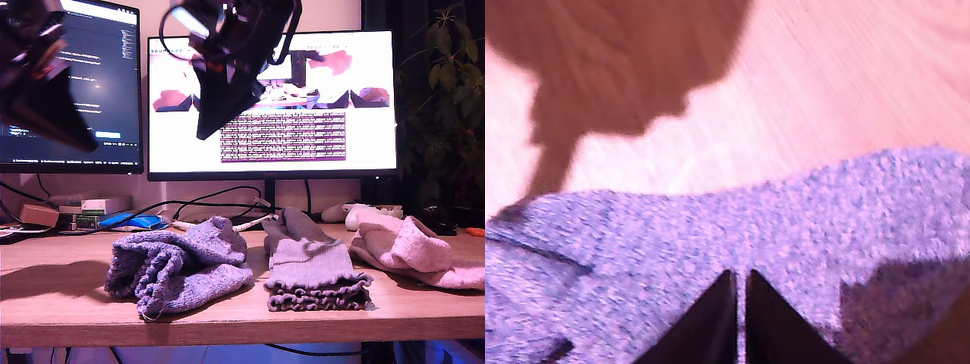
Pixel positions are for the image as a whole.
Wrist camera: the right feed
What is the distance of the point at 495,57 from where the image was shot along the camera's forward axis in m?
0.305

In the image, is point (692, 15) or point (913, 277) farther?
point (692, 15)

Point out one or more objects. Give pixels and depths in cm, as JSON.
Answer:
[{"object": "speckled knit sock", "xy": [723, 240], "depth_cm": 26.9}]

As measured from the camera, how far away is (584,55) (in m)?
0.302

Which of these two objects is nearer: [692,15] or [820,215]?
[820,215]

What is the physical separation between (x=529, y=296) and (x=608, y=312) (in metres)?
0.030

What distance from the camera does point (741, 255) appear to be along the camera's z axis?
26.7 cm

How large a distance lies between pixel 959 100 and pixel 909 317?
0.108 m

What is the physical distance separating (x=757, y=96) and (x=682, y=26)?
5.2cm

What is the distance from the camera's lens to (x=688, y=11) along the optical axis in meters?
0.301

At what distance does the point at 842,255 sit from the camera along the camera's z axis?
0.841ft

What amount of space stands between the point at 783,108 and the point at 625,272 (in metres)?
0.107

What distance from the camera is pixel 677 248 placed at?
0.270 m

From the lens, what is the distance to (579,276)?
245mm

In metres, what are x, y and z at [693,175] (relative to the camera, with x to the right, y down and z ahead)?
(-0.016, -0.003, 0.290)

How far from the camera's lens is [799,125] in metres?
0.290

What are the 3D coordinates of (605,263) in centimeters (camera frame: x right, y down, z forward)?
(-5.3, 3.5, 26.2)

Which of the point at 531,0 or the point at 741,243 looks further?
the point at 531,0
